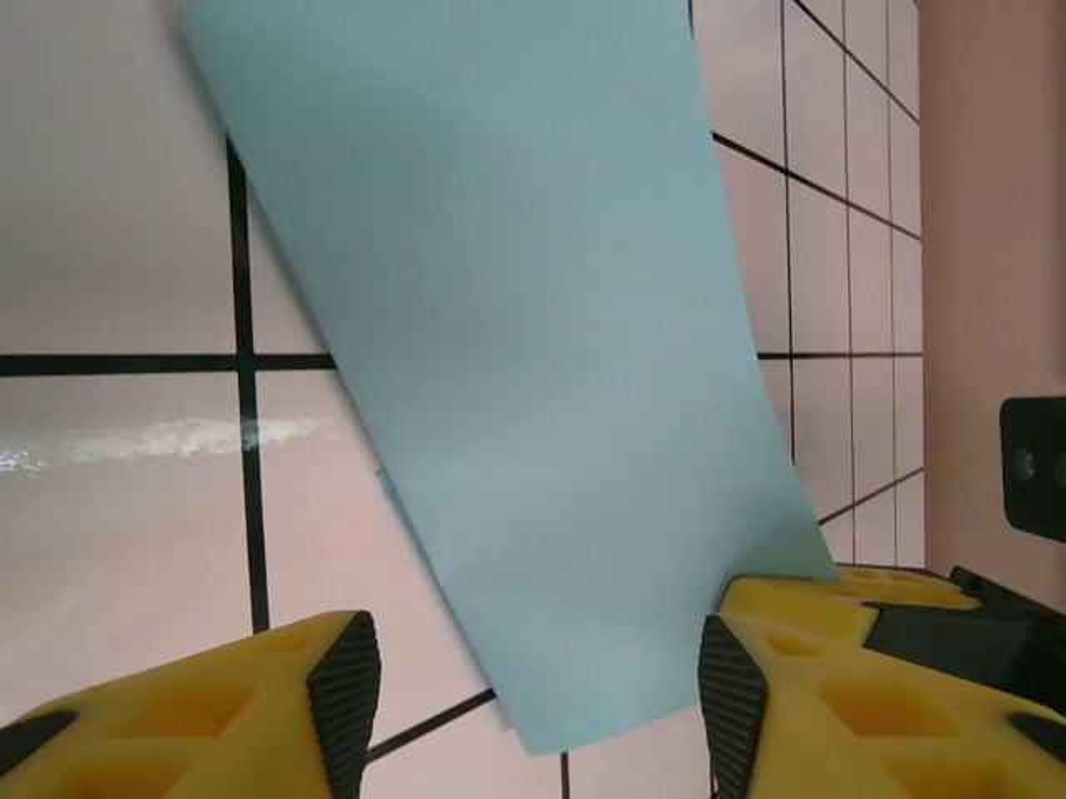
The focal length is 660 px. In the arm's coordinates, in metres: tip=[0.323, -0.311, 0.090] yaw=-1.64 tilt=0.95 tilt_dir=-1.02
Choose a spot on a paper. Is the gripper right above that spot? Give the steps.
Paper: at (487, 178)
Where the gripper would land: (268, 562)
Error right in the image ≈ 0.042 m
Error up in the image ≈ 0.092 m
Image right, in the arm's axes = (cos(yaw), sin(yaw)) = (cos(-1.64), sin(-1.64)) = (-0.069, -0.998)
Image up, in the arm's axes = (-sin(yaw), cos(yaw)) = (0.998, -0.069)
Move = error right × image right + error up × image up = 0.042 × (-0.069, -0.998) + 0.092 × (0.998, -0.069) = (0.089, -0.048) m
New position = tip + move = (0.323, -0.311) + (0.089, -0.048) = (0.412, -0.359) m
Length of the move = √(0.089² + (-0.048)²) = 0.101 m
Lined up (within 0.02 m)? 0.101 ≥ 0.02, so no
